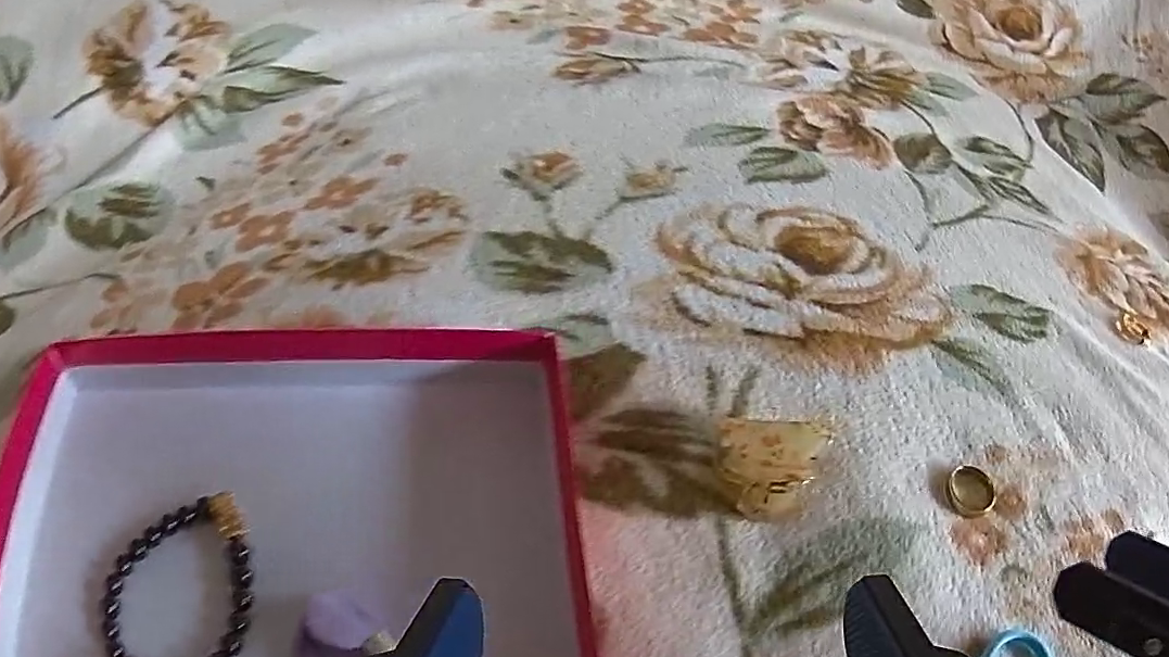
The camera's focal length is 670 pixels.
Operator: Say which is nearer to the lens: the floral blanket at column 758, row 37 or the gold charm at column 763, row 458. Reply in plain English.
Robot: For the floral blanket at column 758, row 37 versus the gold charm at column 763, row 458, closer to the camera is the gold charm.
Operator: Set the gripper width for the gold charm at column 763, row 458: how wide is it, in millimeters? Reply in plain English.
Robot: The width across the gold charm at column 763, row 458 works out to 34 millimeters.
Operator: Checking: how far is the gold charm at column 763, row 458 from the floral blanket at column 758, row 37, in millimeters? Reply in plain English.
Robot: The vector from the gold charm at column 763, row 458 to the floral blanket at column 758, row 37 has a length of 356 millimeters.
